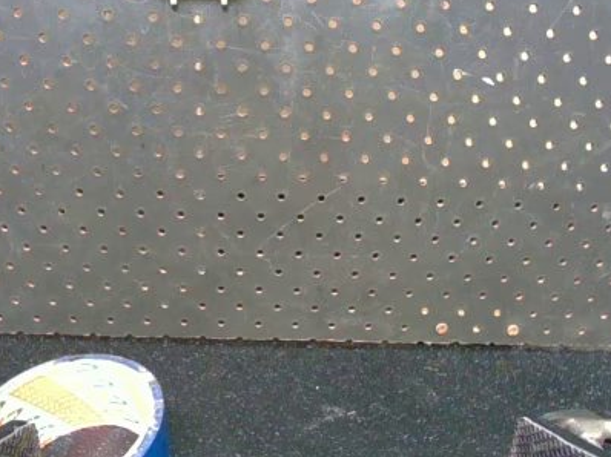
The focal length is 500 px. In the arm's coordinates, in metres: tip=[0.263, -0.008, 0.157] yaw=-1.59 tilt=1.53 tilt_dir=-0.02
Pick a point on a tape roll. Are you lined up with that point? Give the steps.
Tape roll: at (86, 396)
Spot straight below the gripper: below the image
Offset right in the image: about -0.103 m
Offset up in the image: about 0.130 m
Image right, in the arm's axes = (cos(yaw), sin(yaw)) = (cos(-1.59), sin(-1.59)) = (-0.019, -1.000)
Image up, in the arm's axes = (-sin(yaw), cos(yaw)) = (1.000, -0.019)
Move = offset right * image right + offset up * image up = -0.103 * (-0.019, -1.000) + 0.130 * (1.000, -0.019) = (0.132, 0.101) m
New position = tip + move = (0.263, -0.008) + (0.132, 0.101) = (0.395, 0.093) m
Length of the move = sqrt(0.132^2 + 0.101^2) = 0.166 m
Lined up (within 0.02 m)? 0.166 >= 0.02, so no
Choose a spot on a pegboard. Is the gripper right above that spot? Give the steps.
Pegboard: at (298, 166)
Spot straight below the gripper: below the image
Offset right in the image: about 0.011 m
Offset up in the image: about 0.232 m
Image right, in the arm's axes = (cos(yaw), sin(yaw)) = (cos(-1.59), sin(-1.59)) = (-0.019, -1.000)
Image up, in the arm's axes = (-sin(yaw), cos(yaw)) = (1.000, -0.019)
Move = offset right * image right + offset up * image up = 0.011 * (-0.019, -1.000) + 0.232 * (1.000, -0.019) = (0.232, -0.015) m
New position = tip + move = (0.263, -0.008) + (0.232, -0.015) = (0.495, -0.023) m
Length of the move = sqrt(0.232^2 + (-0.015)^2) = 0.232 m
Lined up (within 0.02 m)? 0.232 >= 0.02, so no
